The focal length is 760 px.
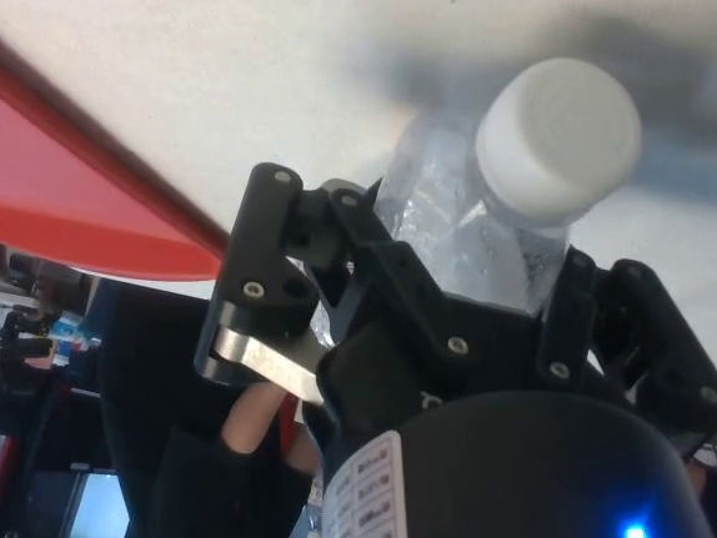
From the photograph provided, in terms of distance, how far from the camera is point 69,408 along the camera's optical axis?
299.3 centimetres

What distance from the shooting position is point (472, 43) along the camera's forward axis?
0.20 meters

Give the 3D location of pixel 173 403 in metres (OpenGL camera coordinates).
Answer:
(-0.402, -0.292, -1.635)

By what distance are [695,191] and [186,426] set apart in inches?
58.26

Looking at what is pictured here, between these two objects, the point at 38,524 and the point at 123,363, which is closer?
the point at 123,363

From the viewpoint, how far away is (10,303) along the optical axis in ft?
7.35

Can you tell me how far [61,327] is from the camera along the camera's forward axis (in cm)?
235.8

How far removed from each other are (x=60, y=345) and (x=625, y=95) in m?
2.72

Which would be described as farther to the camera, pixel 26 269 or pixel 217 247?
pixel 26 269

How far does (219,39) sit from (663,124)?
0.433ft

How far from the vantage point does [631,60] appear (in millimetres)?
191

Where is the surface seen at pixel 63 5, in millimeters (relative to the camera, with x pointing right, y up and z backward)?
(-92, 82, -239)

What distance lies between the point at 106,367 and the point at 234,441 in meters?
0.43

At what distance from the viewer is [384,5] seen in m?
0.20

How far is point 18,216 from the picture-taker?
1.829ft

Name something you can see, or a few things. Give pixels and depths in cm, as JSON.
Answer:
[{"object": "white cap", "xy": [556, 137], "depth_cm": 16.0}]

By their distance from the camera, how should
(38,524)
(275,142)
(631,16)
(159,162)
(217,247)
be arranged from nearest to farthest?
(631,16) → (275,142) → (159,162) → (217,247) → (38,524)

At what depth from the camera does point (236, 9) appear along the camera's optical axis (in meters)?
0.21
